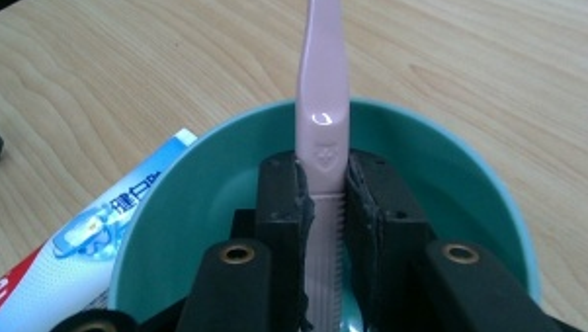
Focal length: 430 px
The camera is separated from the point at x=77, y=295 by 17.5 centimetres.
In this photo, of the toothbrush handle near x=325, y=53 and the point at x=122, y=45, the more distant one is the point at x=122, y=45.
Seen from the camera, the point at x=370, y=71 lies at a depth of 25.8 centimetres.
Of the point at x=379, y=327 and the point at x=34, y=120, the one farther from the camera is the point at x=34, y=120.
